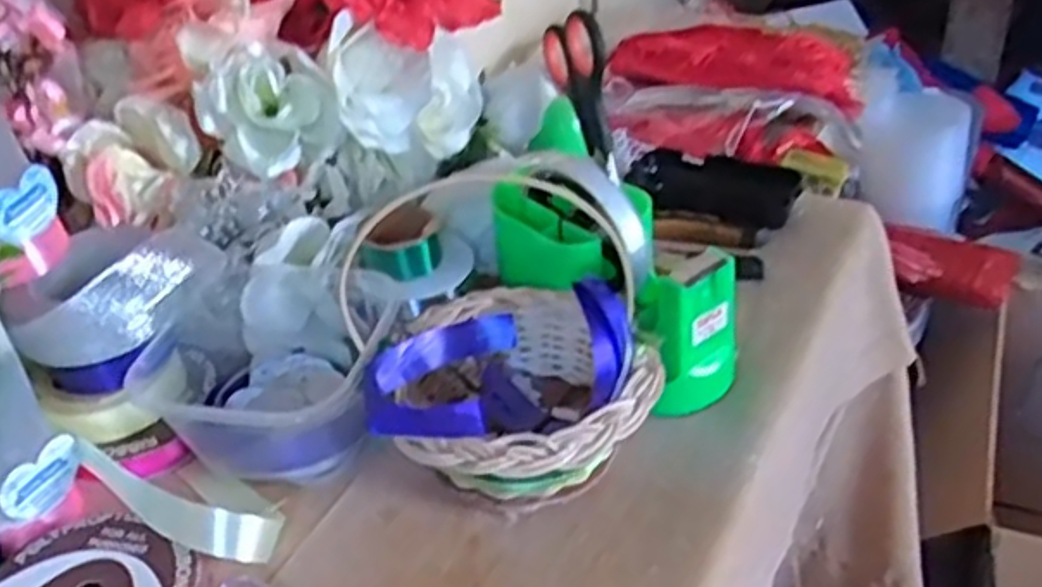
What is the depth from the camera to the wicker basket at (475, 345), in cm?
48.3
